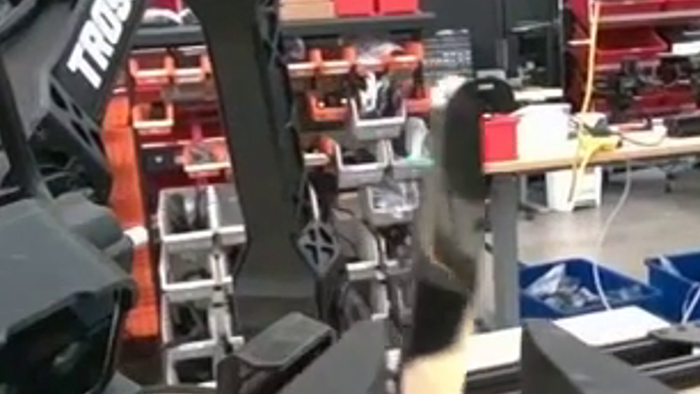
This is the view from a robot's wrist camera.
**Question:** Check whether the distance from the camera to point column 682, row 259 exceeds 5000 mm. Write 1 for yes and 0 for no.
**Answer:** 0

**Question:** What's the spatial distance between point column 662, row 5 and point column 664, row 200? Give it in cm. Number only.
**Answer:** 115.3

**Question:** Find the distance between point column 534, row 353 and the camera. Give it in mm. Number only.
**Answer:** 95

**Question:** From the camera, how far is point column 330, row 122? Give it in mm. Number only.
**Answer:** 2113

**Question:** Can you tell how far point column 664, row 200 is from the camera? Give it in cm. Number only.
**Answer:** 424.7

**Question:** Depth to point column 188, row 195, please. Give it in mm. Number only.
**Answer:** 2119

